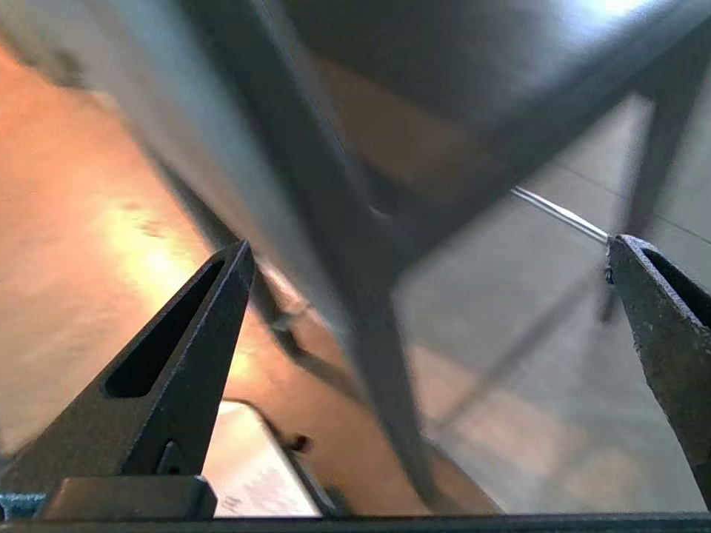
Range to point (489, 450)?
685 mm

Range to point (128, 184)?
1291 mm

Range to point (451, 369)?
770 mm

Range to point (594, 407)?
679 mm

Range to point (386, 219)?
242 mm

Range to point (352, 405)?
779 mm

